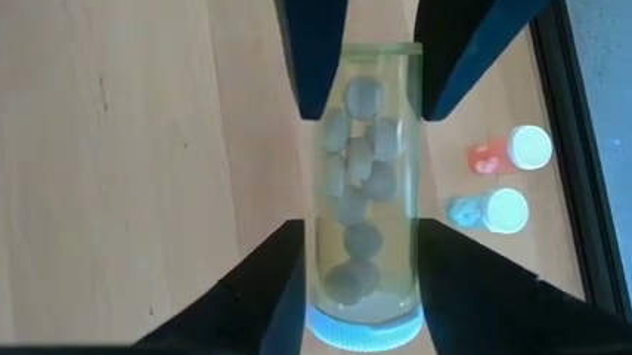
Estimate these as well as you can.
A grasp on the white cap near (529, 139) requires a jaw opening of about 3 centimeters.
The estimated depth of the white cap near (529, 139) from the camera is 29 centimeters.
